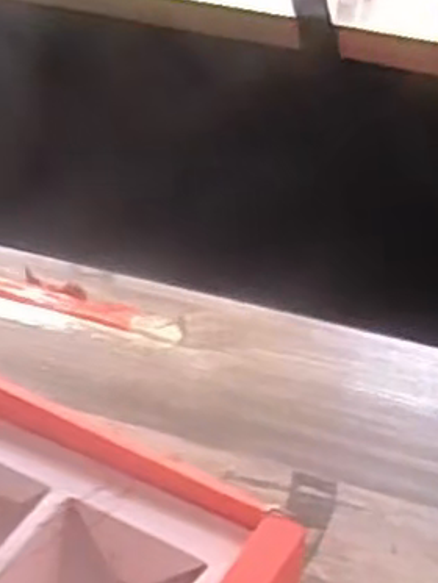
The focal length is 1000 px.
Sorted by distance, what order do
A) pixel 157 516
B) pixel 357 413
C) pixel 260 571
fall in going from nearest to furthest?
pixel 260 571, pixel 157 516, pixel 357 413

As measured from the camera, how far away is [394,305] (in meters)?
1.263

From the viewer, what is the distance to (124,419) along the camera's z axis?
2.103 feet

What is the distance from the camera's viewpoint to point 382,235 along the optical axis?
4.076ft

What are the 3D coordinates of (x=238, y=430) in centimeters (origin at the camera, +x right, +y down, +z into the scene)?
(1.3, 9.1, 64.5)

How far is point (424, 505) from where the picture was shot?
1.965 ft

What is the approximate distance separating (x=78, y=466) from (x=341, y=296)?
2.631 feet

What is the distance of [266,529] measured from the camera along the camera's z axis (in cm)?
48.4

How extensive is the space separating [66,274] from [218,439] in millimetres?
219

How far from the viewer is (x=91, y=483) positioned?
0.532 m

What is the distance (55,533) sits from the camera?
0.515 meters

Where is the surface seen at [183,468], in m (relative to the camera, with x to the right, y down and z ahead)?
(-0.022, 0.110, 0.612)

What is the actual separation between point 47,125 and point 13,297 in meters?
1.092

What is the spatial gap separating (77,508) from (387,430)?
230 mm

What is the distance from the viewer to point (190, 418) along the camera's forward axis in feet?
2.130

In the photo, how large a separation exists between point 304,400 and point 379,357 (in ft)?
0.242

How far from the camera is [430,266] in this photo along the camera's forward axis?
122.5cm

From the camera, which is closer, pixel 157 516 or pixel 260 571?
pixel 260 571

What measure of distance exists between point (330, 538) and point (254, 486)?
5.8 centimetres

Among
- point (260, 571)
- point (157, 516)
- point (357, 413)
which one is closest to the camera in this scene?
point (260, 571)

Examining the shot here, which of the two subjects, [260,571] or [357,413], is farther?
[357,413]

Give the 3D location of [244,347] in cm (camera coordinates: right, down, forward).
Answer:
(1.8, 4.1, 71.1)
